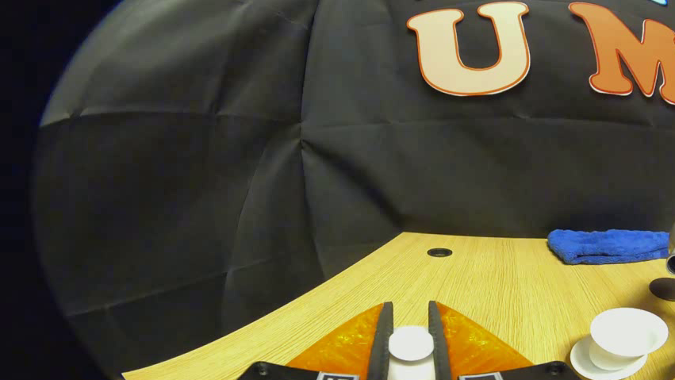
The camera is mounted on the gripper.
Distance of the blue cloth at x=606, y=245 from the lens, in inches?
About 10.8 inches.

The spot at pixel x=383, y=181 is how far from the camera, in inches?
About 26.1 inches.

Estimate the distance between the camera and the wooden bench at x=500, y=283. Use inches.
About 12.6 inches.

